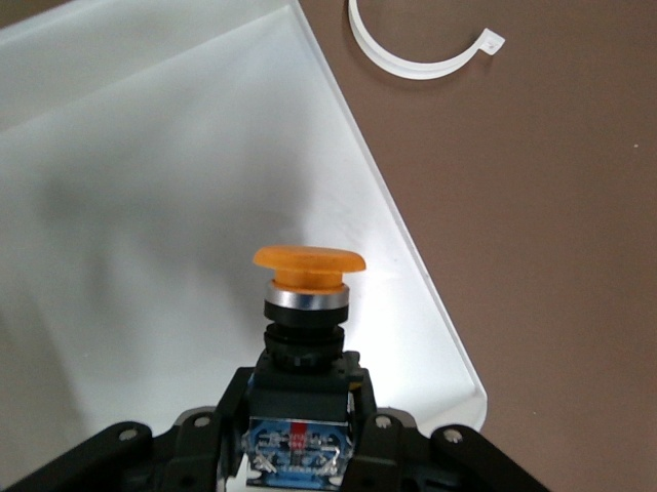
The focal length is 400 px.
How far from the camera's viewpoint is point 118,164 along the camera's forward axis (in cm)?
21.7

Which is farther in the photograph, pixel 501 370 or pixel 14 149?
pixel 501 370

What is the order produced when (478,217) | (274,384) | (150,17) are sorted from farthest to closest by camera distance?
(478,217) → (150,17) → (274,384)

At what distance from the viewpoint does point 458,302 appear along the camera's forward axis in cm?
44.1

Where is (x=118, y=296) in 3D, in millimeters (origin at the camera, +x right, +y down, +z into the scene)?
(-118, 27, 218)

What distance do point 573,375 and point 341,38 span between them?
0.46m

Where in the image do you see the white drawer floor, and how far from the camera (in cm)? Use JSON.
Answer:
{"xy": [155, 185], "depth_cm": 21.8}

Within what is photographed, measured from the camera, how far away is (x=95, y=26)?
0.19m

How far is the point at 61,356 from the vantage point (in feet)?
0.71

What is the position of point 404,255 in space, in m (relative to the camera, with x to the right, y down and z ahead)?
(0.043, 0.005, 0.229)

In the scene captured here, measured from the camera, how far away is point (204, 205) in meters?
0.22

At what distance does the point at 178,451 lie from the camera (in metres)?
0.10

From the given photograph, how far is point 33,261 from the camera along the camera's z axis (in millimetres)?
214

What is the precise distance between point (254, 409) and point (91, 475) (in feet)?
0.15

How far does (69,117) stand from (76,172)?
30mm

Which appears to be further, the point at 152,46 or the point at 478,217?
the point at 478,217

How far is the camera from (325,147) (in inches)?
8.85

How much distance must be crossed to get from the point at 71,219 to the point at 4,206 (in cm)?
3.5
